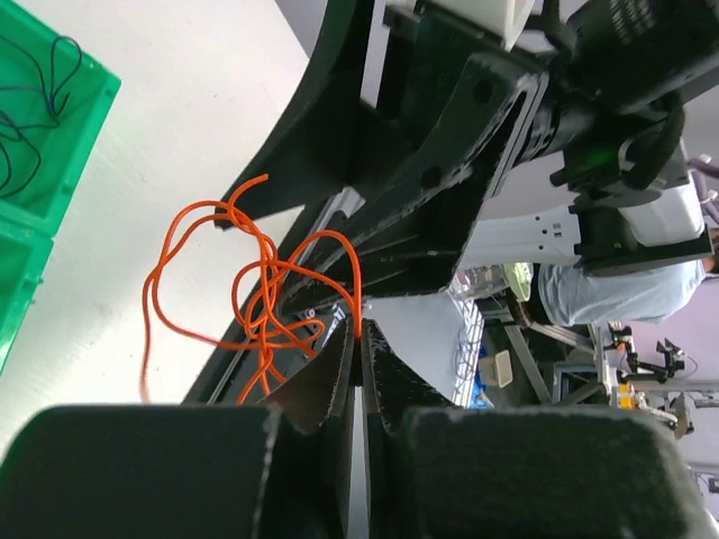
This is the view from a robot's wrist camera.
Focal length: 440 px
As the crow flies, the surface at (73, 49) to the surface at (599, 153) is 0.40 m.
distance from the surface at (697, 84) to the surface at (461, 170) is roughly 0.14 m
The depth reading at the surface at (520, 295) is 0.92 m.
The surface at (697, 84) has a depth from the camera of 0.21 m.
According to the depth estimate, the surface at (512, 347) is 3.55 m from the camera.
